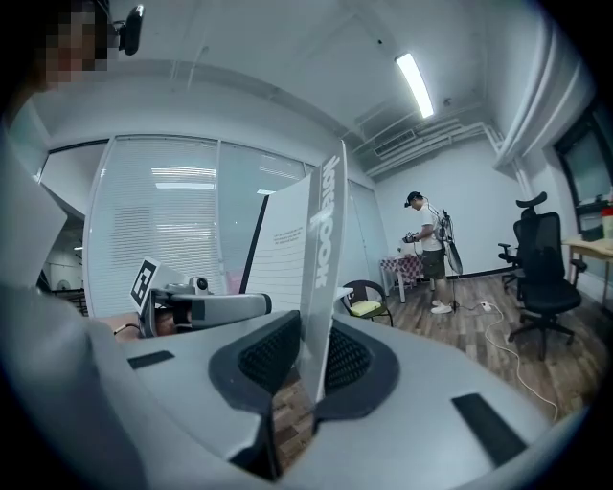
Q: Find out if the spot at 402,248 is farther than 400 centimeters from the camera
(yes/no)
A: no
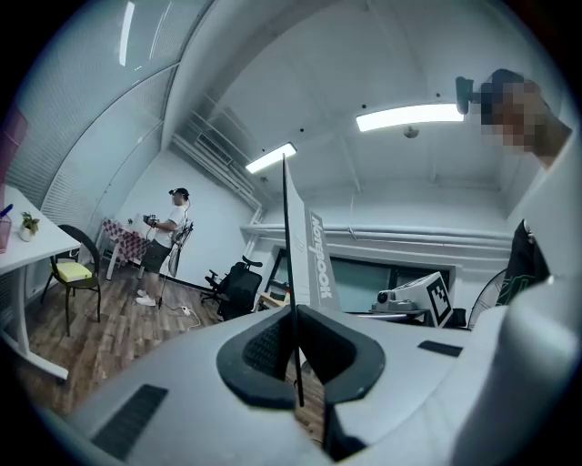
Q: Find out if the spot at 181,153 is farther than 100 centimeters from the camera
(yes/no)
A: yes
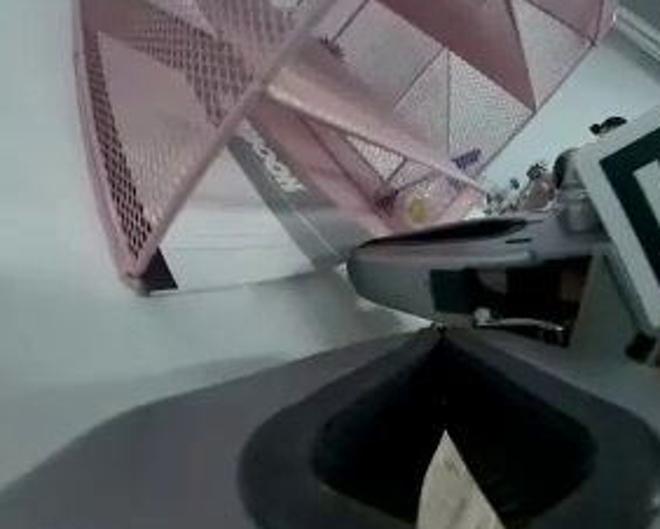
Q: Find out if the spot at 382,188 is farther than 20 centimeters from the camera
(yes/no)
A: yes
